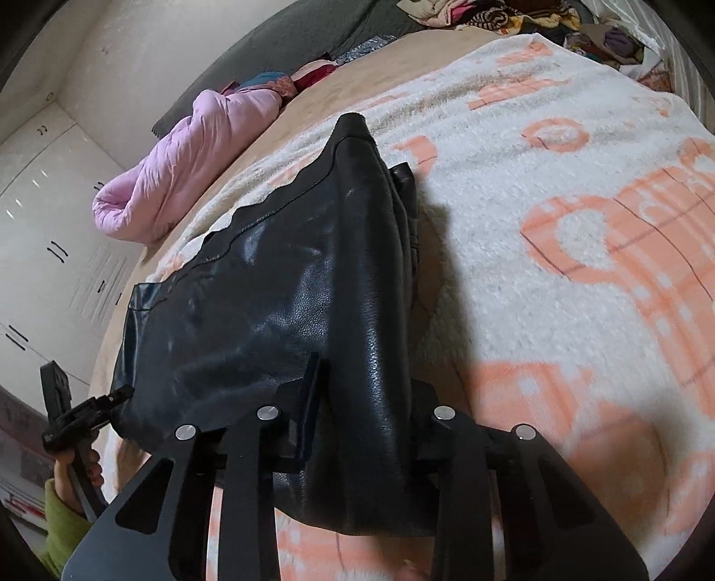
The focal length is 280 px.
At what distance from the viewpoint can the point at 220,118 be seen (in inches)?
30.06

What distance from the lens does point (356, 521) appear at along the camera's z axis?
72 mm

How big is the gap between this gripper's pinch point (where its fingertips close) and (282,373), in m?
0.05

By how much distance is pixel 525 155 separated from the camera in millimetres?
160

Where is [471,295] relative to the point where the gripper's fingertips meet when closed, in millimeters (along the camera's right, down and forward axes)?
(60, -35, 7)

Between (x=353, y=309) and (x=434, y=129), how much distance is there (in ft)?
0.77

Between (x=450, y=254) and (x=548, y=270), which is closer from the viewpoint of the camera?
(x=548, y=270)

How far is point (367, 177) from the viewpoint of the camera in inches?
5.11

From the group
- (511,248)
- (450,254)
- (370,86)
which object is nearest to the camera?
(511,248)

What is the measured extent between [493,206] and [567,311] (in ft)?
0.28

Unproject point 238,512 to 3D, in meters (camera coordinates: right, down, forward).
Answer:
(-0.025, 0.047, 0.040)

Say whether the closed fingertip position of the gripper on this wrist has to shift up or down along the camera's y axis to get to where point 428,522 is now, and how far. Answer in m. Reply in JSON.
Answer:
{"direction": "down", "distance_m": 0.038}

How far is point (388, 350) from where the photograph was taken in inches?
3.63

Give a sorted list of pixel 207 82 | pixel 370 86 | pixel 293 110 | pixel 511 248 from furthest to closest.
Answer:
pixel 207 82, pixel 293 110, pixel 370 86, pixel 511 248

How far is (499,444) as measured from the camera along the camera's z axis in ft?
0.21

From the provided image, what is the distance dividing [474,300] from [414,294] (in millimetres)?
36

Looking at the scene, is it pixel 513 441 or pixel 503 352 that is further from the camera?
pixel 503 352

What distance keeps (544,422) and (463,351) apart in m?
0.05

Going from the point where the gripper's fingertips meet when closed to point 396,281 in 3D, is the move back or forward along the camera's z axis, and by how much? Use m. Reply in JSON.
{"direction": "back", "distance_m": 0.023}

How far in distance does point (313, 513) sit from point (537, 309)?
137 mm

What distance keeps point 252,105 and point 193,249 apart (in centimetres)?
81.1

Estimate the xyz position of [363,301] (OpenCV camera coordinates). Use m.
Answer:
(0.003, 0.003, 0.102)

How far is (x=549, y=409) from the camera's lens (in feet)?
0.27

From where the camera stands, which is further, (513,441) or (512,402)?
(512,402)

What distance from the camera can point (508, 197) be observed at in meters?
0.15

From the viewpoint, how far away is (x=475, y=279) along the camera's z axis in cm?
13.9

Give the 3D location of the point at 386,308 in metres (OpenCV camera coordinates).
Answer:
(0.011, 0.006, 0.100)
